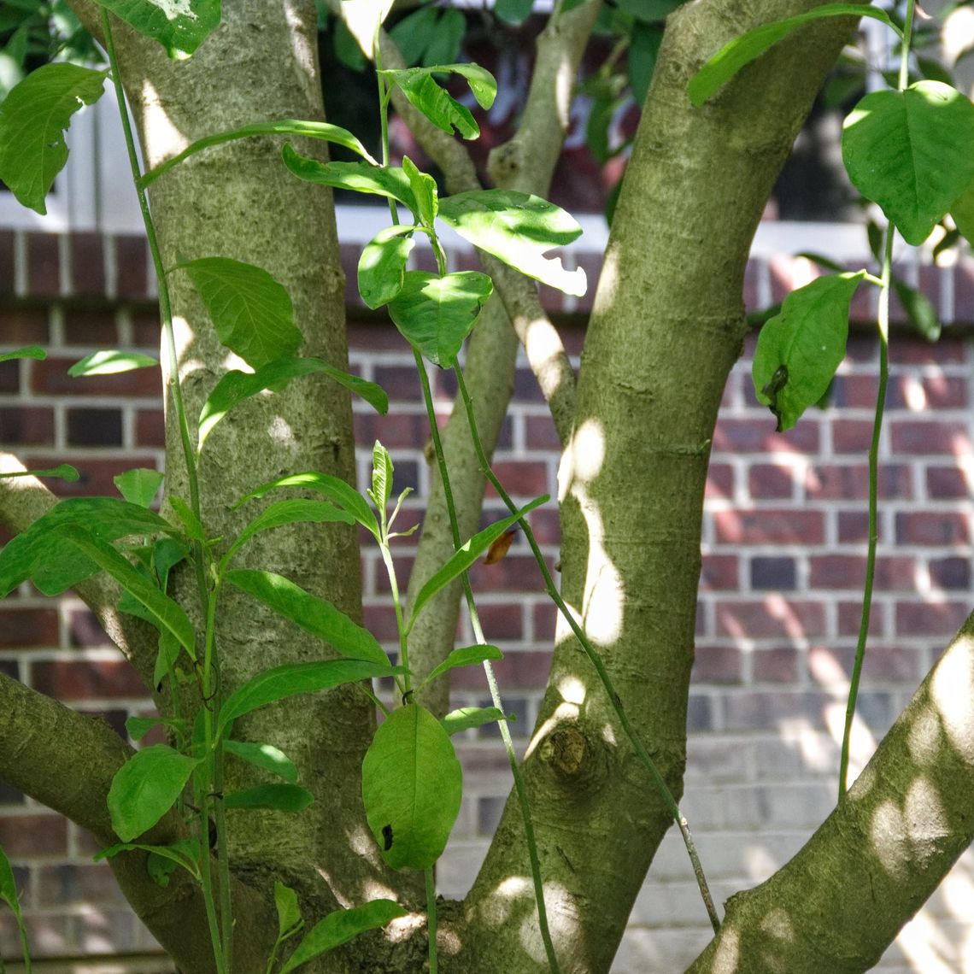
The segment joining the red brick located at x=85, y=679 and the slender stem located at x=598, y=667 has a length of 208 cm.
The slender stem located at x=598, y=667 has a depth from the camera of 143 cm.
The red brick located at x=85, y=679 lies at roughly 333 cm from the camera.
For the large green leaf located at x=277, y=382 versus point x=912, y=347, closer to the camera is the large green leaf located at x=277, y=382.
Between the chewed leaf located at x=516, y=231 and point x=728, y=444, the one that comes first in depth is the chewed leaf located at x=516, y=231.
